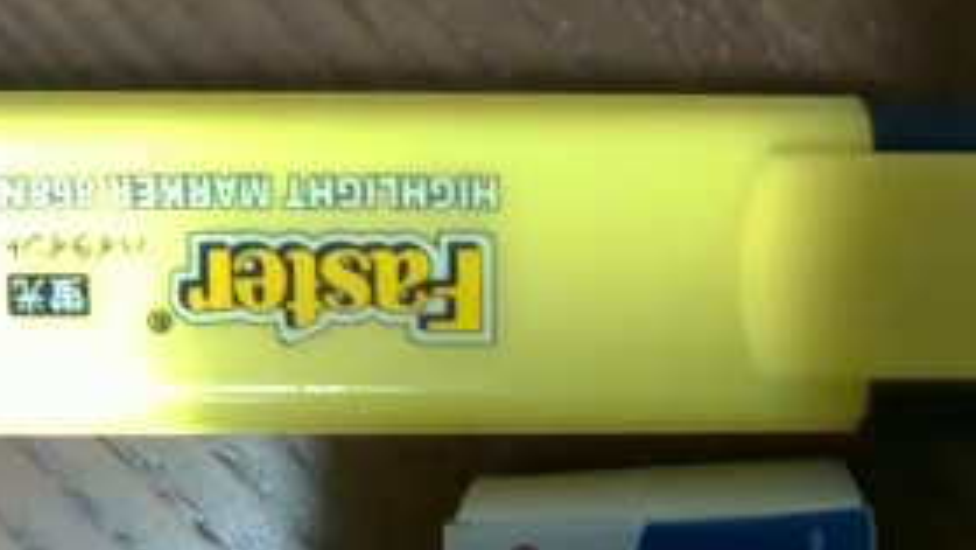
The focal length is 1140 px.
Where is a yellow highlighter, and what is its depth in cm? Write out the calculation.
Position in the image: (33, 264)
Endpoints: (538, 96), (538, 429)
Span in pixels = 429 - 96 = 333 px
True span: about 2.3 cm
Depth = focal length * true span / span in pixels = 1140 * 2.3 / 333 = 7.9 cm
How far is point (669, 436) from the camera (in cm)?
9.1
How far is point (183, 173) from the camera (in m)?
0.079
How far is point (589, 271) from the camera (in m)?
0.079
